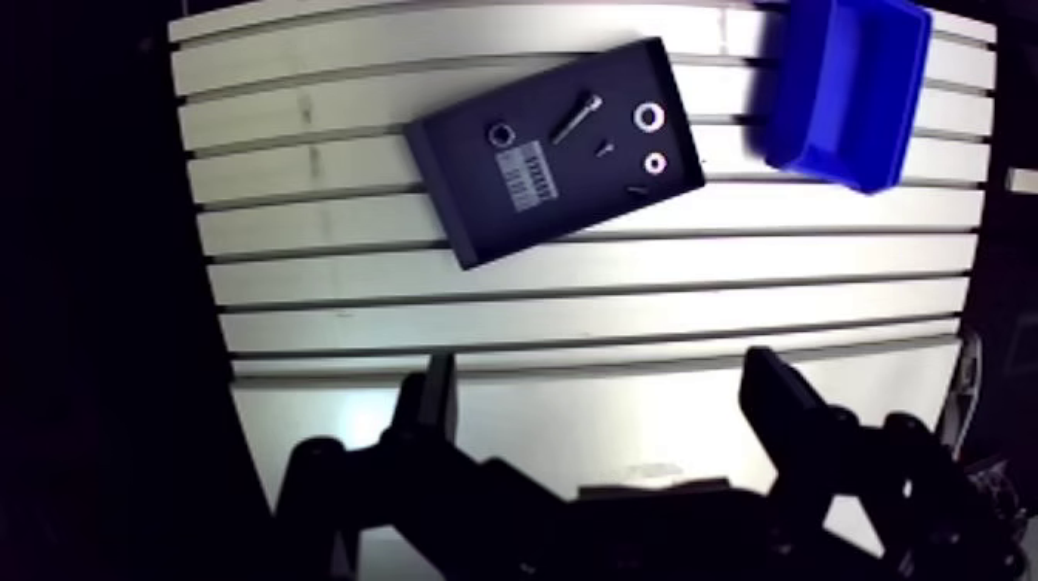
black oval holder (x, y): No black oval holder in this image
bench pixel: column 541, row 309
estimated width of the tray at column 478, row 224: 0.129 meters
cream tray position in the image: No cream tray visible
